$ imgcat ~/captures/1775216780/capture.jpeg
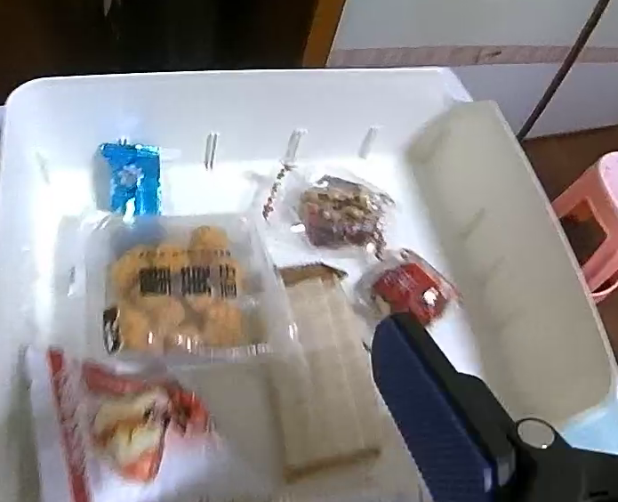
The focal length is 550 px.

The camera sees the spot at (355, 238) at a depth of 36.4cm.
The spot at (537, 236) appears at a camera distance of 32.9cm.
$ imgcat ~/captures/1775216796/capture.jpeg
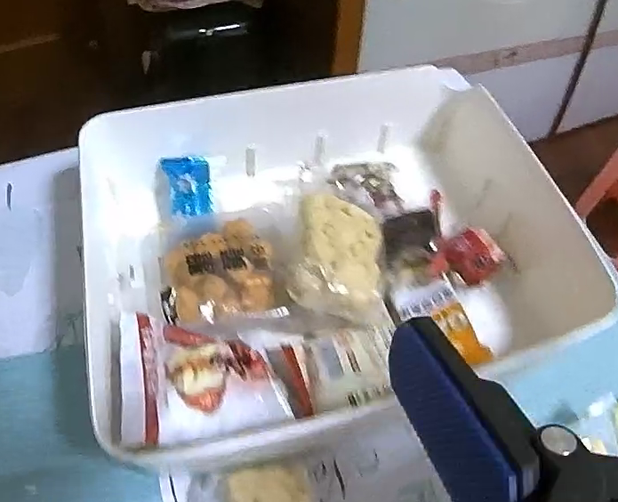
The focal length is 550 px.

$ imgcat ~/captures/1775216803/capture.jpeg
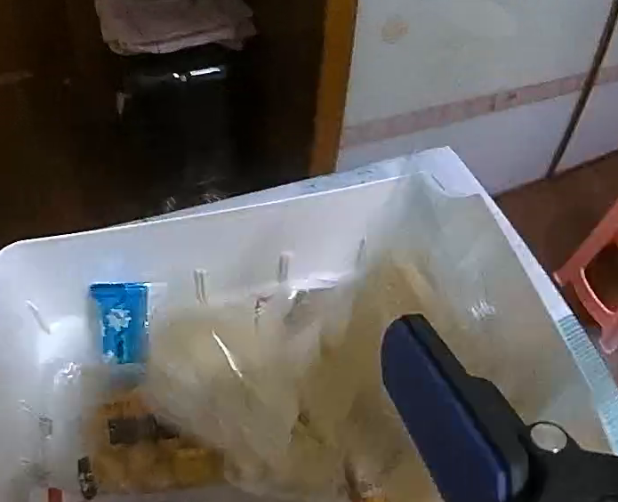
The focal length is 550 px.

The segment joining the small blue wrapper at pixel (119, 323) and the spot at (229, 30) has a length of 80.3cm.
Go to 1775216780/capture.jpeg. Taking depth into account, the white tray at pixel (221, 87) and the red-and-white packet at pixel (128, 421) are 19.9cm apart.
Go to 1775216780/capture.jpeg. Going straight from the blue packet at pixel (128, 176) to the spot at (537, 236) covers 26.0cm.
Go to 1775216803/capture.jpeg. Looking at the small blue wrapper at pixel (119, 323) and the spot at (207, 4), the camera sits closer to the small blue wrapper at pixel (119, 323).
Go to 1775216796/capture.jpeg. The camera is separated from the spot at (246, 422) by 29.6cm.
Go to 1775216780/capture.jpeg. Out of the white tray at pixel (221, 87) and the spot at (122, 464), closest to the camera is the spot at (122, 464).
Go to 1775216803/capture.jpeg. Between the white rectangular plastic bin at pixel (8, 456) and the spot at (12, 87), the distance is 131.0cm.
